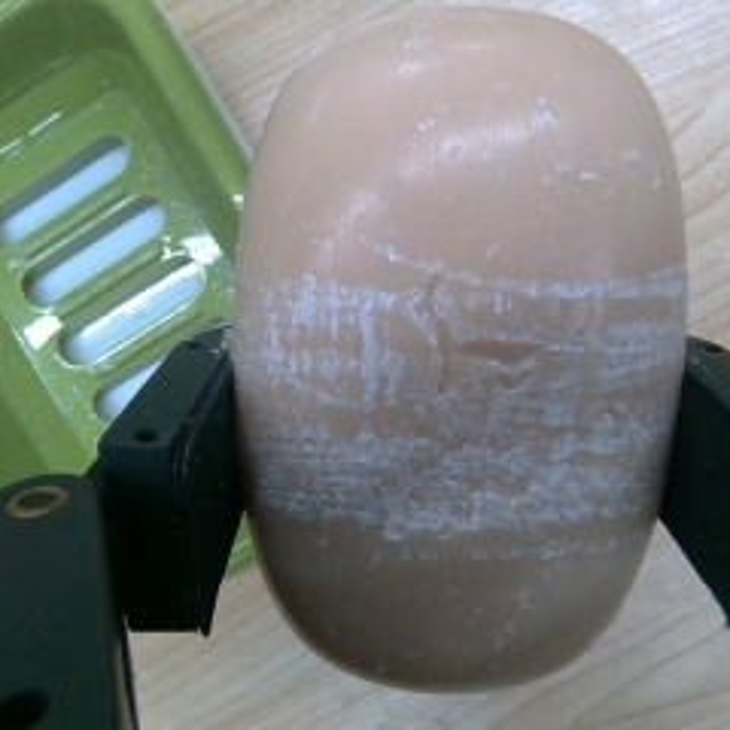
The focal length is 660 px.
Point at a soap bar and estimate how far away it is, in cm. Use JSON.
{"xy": [460, 290], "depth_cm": 6.7}
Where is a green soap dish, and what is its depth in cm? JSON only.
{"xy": [16, 180], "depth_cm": 16.8}
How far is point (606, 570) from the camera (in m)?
0.076
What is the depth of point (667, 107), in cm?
16.3
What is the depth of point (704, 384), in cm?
7.7
